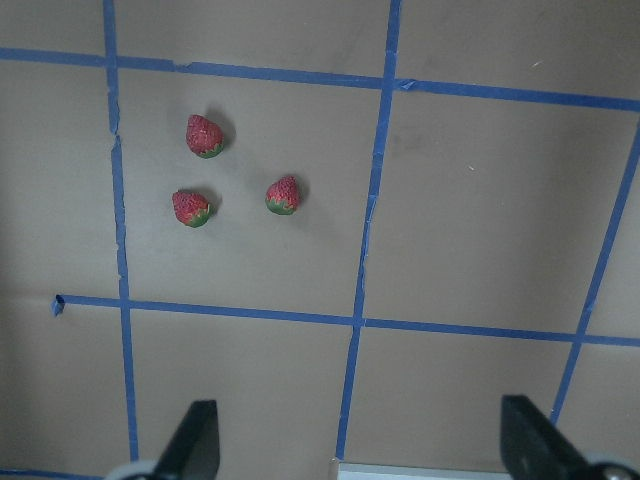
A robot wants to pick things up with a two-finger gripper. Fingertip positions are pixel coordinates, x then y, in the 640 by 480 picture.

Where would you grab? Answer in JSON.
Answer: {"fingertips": [[185, 228], [199, 181]]}

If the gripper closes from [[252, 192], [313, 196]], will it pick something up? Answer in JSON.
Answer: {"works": true}

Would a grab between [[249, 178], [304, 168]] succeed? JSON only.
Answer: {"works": false, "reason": "slips"}

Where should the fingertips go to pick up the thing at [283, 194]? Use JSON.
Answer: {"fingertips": [[257, 184], [309, 204]]}

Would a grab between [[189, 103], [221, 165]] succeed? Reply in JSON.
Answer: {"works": true}

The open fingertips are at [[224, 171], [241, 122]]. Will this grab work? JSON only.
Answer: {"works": false, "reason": "slips"}

